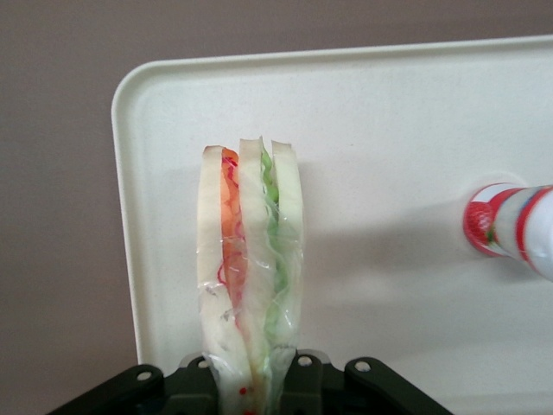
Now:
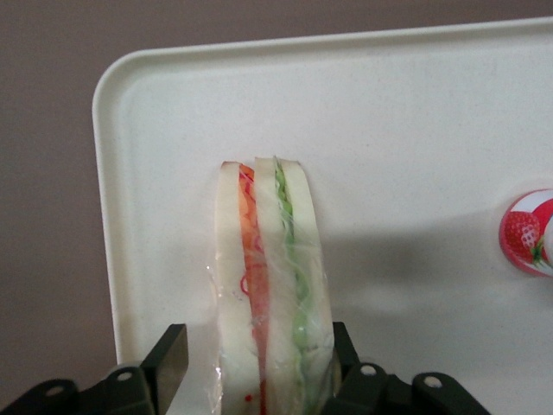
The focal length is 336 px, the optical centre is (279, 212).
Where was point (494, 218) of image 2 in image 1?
[459, 207]
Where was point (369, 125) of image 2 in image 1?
[353, 128]
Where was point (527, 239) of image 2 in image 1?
[483, 224]
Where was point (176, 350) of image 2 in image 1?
on the gripper
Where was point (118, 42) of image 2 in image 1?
[133, 53]
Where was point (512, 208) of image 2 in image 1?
[473, 199]
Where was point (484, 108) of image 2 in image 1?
[450, 114]
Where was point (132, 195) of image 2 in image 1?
[146, 188]
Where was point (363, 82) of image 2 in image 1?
[348, 90]
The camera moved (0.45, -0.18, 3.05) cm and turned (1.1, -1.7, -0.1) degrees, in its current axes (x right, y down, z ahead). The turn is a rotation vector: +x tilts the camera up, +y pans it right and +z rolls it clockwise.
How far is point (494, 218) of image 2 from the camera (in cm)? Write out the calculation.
Same point in image 1: (459, 207)
Lens distortion: small
Without the rotation = (459, 207) rotated by (-1.1, 1.7, 0.1) degrees = (472, 214)
Shift in x = 472 − 494 = -22 px
Pixels from centre = 472 − 279 = 193 px
Depth = (focal length × move right − pixels from centre × move ahead) ÷ shift = (336 × 0.45 − 193 × 3.05) ÷ (-22) = (151.2 − 588.65) ÷ (-22) = -437.45 ÷ (-22) = 19.9 cm
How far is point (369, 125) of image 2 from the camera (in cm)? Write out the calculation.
Same point in image 1: (353, 128)
Lens distortion: small
Without the rotation = (353, 128) rotated by (-1.1, 1.7, 0.1) degrees = (363, 134)
Shift in y = 134 − 125 = 9 px, too small to triangulate
Depth ≈ 19.4 cm
